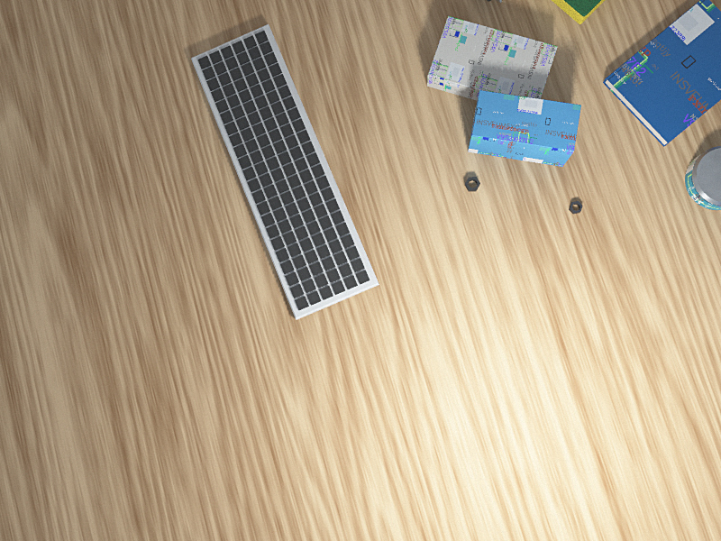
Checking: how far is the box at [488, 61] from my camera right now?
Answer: Around 0.977 m.
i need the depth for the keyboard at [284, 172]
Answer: It's about 1.010 m away.
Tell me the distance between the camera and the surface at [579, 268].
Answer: 0.971 m or so.
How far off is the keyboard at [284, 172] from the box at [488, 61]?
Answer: About 0.335 m, straight-line.
